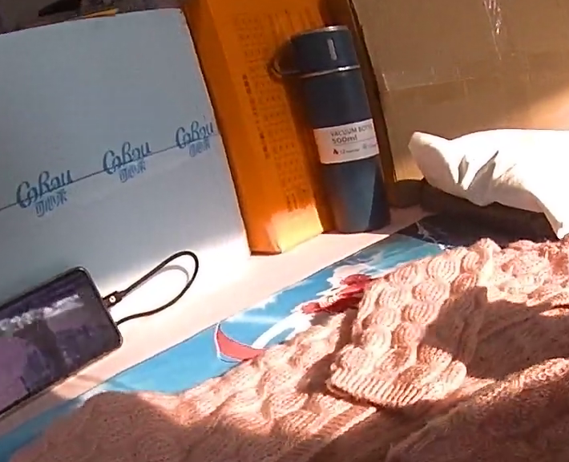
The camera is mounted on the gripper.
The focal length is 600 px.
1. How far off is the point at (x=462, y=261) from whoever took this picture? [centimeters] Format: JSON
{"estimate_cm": 38.8}
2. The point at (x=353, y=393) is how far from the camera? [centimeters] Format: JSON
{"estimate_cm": 27.3}
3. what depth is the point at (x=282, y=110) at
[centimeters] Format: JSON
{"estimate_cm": 63.2}
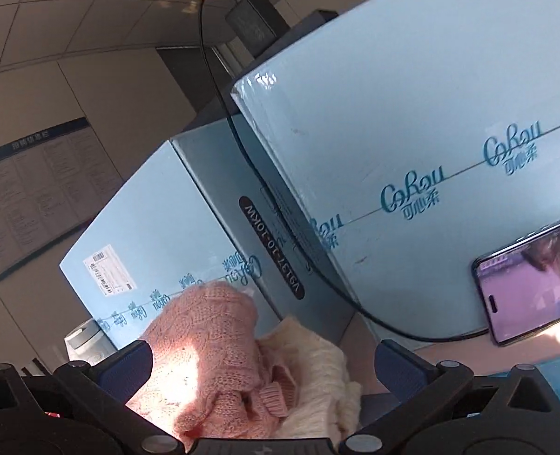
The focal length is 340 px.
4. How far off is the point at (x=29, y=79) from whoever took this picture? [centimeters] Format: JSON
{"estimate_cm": 191.4}
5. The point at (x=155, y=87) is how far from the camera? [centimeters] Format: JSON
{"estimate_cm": 295.5}
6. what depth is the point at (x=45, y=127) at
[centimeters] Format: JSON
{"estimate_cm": 195.5}
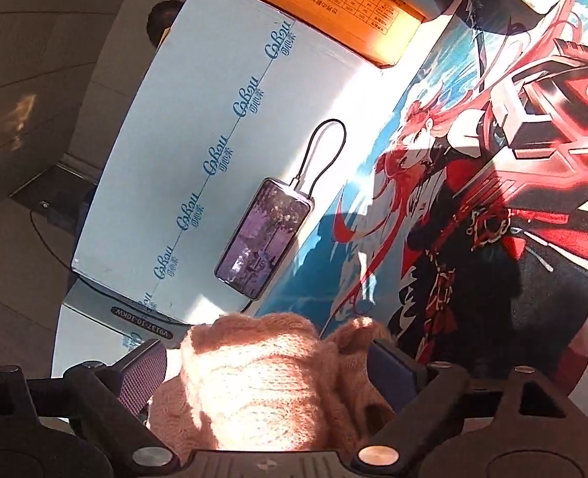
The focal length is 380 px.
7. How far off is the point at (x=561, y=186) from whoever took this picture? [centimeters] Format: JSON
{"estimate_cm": 14.3}
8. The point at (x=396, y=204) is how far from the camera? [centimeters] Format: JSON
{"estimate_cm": 29.2}
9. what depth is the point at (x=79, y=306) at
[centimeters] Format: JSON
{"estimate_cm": 55.6}
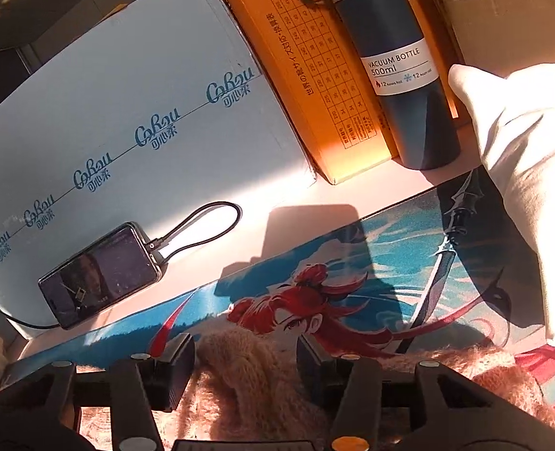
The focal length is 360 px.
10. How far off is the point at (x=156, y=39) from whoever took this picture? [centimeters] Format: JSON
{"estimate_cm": 31.4}
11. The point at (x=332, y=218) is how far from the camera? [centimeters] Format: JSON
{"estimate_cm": 32.7}
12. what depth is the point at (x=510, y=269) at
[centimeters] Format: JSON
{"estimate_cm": 17.4}
